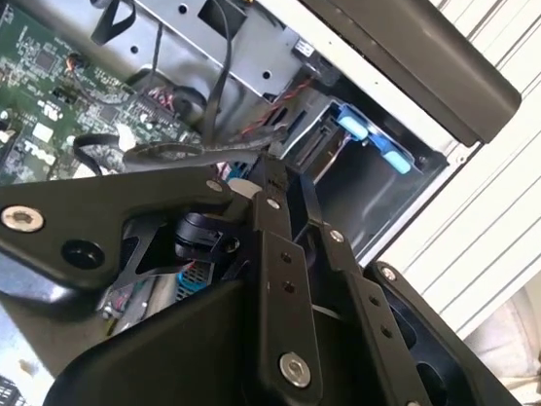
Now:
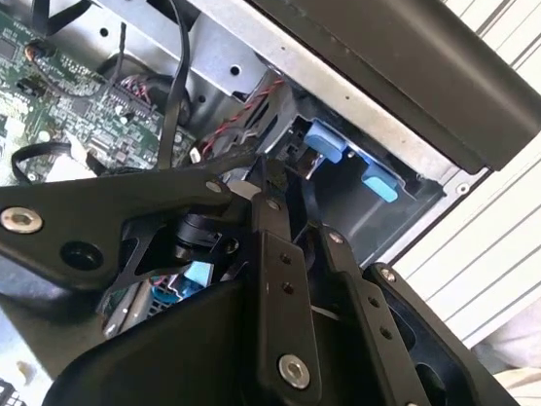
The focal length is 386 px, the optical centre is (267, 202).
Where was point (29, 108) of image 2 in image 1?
[59, 115]
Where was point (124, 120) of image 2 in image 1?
[149, 126]
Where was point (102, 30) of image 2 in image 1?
[133, 48]
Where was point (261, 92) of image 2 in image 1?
[285, 95]
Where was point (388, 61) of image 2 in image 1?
[407, 55]
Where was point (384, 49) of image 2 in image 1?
[405, 45]
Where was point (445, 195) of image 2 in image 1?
[448, 164]
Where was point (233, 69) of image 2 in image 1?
[264, 74]
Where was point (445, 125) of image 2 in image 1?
[448, 105]
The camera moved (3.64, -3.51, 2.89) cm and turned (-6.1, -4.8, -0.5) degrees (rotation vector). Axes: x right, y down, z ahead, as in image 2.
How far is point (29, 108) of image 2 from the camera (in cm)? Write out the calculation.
Match in image 1: (59, 115)
Lens distortion: small
With the camera's turn undone = (59, 115) rotated by (6.1, 4.8, 0.5) degrees = (95, 73)
Parallax in x = 95 - 29 = 66 px
Pixels from centre = 95 - 267 = -172 px
Depth = (focal length * move right - pixels from centre * move ahead) / parallax = (386 * 3.64 - (-172) * 2.89) / 66 = (1405.04 - (-497.08)) / 66 = 1902.12 / 66 = 28.8 cm
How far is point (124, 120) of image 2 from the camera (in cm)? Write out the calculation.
Match in image 1: (149, 126)
Lens distortion: small
With the camera's turn undone = (149, 126) rotated by (6.1, 4.8, 0.5) degrees = (182, 83)
Parallax in x = 182 - 124 = 58 px
Pixels from centre = 182 - 267 = -85 px
Depth = (focal length * move right - pixels from centre * move ahead) / parallax = (386 * 3.64 - (-85) * 2.89) / 58 = (1405.04 - (-245.65)) / 58 = 1650.69 / 58 = 28.5 cm
